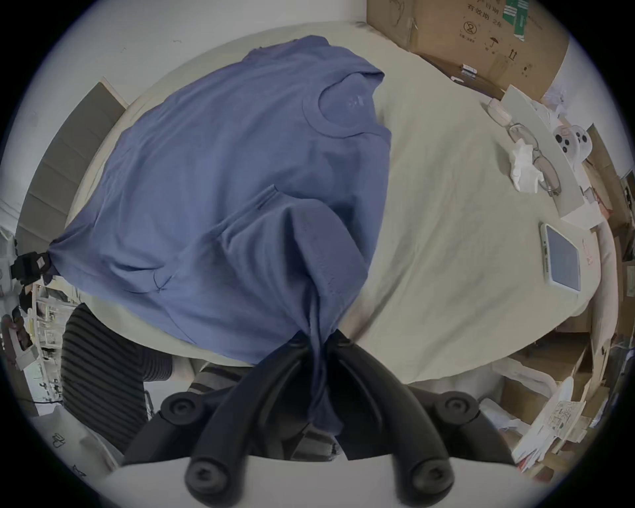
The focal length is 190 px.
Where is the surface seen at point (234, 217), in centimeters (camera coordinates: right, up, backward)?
(-6.6, 3.0, -14.0)

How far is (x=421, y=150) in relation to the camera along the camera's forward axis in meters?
0.144

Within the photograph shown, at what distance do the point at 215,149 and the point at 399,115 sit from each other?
0.206 metres

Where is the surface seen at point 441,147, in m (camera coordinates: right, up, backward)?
(0.126, 0.109, -0.144)

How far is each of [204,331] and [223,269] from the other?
0.053 metres

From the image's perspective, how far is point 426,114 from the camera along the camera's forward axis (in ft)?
0.517

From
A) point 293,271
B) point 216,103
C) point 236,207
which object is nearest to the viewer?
point 293,271

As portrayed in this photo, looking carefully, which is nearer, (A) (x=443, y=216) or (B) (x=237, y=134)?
(A) (x=443, y=216)

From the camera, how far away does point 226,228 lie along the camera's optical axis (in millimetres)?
140

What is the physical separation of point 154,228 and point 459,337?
30.7cm

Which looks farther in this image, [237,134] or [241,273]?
[237,134]

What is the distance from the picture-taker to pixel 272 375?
6.3 centimetres

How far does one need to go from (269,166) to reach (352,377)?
16.4 cm

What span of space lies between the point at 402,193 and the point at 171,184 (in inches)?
9.49

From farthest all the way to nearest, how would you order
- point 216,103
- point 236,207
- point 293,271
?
point 216,103 > point 236,207 > point 293,271

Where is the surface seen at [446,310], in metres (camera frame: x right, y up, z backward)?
(0.094, -0.041, -0.112)

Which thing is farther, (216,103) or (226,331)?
(216,103)

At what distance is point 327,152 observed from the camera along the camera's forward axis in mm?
146

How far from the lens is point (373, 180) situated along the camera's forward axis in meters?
0.130

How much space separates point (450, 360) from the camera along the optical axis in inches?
4.42

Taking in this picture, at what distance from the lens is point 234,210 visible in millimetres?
146

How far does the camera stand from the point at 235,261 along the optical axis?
0.127m

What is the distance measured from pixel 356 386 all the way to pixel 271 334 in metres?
0.074
